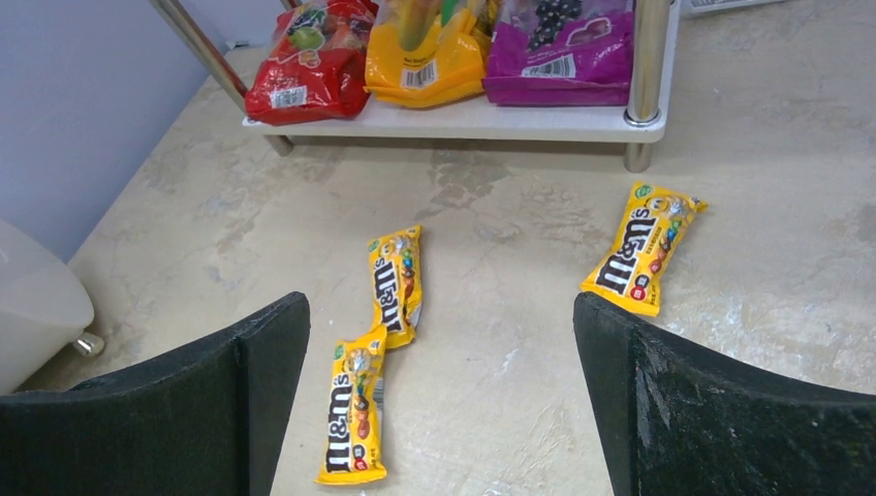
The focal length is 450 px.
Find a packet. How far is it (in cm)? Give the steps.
Pixel: (394, 250)
Edges: (394, 233), (396, 348)
Span in pixels = sqrt((396 - 394)^2 + (348 - 233)^2) = 115 px
Real span: about 11.7 cm
Distance from the camera = focal length * real span / span in pixels = 450 * 11.7 / 115 = 45.8 cm
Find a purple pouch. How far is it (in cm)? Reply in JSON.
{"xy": [561, 52], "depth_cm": 39.7}
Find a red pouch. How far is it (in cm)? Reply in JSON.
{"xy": [308, 83], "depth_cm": 49.3}
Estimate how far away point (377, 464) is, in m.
0.353
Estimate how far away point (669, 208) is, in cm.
37.7
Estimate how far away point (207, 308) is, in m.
0.522
